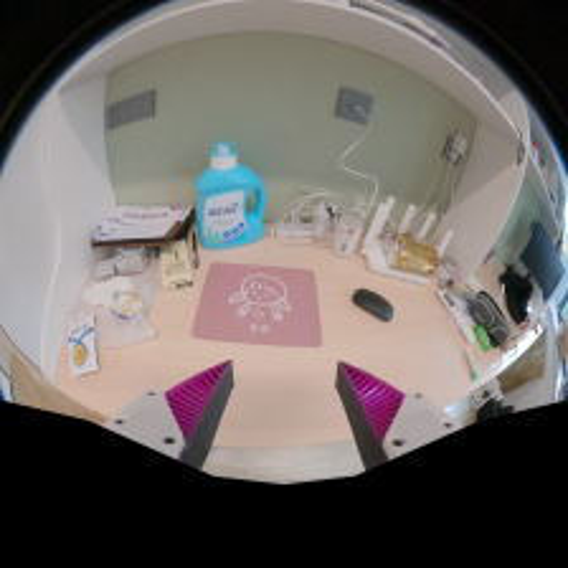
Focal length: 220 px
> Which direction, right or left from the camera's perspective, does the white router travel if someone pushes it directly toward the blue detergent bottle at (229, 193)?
Left.
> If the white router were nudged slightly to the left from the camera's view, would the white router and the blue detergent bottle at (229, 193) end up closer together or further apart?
Closer together.
